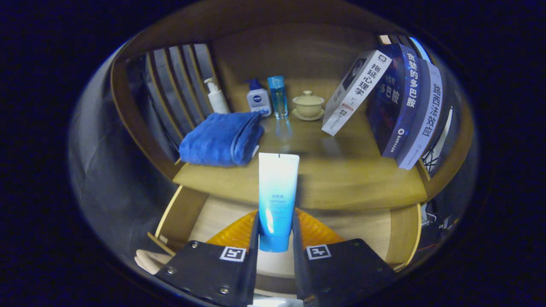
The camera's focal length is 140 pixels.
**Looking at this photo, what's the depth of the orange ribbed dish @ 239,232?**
Roughly 8.8 cm.

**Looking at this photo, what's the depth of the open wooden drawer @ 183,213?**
Roughly 25.7 cm.

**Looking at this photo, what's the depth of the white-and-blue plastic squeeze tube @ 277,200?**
Roughly 12.0 cm.

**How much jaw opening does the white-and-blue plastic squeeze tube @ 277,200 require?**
I'd say 3.3 cm.

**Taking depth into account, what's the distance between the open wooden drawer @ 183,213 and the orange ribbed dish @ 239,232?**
27.2 cm

